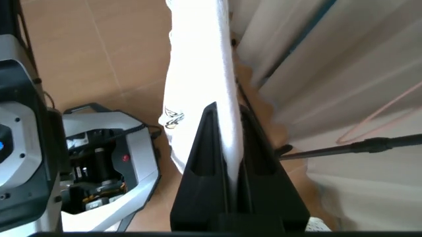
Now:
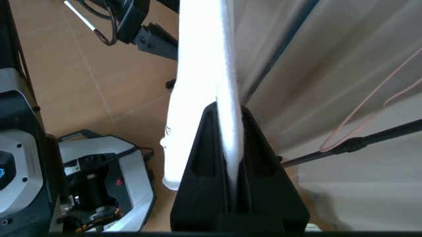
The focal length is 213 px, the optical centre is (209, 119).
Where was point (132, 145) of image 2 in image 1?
[140, 123]
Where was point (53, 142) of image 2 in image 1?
[57, 117]
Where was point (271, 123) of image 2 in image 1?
[285, 110]
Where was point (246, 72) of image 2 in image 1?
[263, 54]
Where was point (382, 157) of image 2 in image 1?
[404, 158]
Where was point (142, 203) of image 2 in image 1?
[147, 180]
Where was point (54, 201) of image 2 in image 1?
[53, 178]
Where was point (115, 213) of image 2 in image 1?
[121, 187]
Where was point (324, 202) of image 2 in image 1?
[331, 195]
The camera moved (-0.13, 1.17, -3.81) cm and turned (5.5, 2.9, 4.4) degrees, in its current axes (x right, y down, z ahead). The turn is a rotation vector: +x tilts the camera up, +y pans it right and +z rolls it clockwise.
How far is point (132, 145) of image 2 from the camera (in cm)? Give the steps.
Match in image 1: (140, 123)
Lens distortion: small
With the camera's turn undone = (140, 123) rotated by (-5.5, -2.9, -4.4) degrees = (129, 150)
Parallax in y = 150 - 145 = 5 px, too small to triangulate
Estimated depth ~ 97.6 cm
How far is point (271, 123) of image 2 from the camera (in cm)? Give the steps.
Match in image 1: (285, 110)
Lens distortion: small
With the camera's turn undone = (285, 110) rotated by (-5.5, -2.9, -4.4) degrees = (273, 125)
Parallax in x = 273 - 271 = 2 px, too small to triangulate
Estimated depth ~ 130.5 cm
